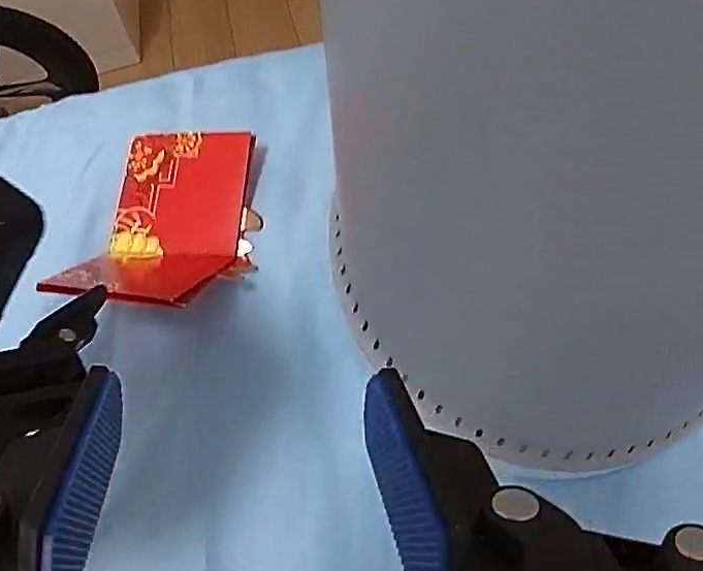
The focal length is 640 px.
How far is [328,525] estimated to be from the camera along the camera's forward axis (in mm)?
305

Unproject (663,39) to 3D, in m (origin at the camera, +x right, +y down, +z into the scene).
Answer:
(0.050, -0.036, 0.086)

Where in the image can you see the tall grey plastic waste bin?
(605, 99)

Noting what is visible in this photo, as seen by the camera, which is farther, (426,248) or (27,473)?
(426,248)

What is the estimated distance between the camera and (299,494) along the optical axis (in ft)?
1.022

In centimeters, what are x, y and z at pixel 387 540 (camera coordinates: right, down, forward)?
(2.1, 12.7, 29.9)

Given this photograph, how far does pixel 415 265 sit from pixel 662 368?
0.088 metres

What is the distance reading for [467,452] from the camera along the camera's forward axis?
10.2 centimetres

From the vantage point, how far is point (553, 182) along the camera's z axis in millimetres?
129

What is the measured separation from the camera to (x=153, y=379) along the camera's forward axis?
0.341 m

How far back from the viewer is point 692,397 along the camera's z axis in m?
0.214

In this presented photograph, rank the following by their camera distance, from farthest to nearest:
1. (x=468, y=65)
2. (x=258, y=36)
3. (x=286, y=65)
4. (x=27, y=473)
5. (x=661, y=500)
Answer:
1. (x=258, y=36)
2. (x=286, y=65)
3. (x=661, y=500)
4. (x=468, y=65)
5. (x=27, y=473)

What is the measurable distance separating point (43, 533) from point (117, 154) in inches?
15.15

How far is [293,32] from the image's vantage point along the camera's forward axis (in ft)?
3.793

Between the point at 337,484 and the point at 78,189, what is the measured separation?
0.262 meters

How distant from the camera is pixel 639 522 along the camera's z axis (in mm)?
293

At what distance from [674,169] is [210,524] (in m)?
0.277

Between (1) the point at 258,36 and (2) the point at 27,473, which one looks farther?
(1) the point at 258,36
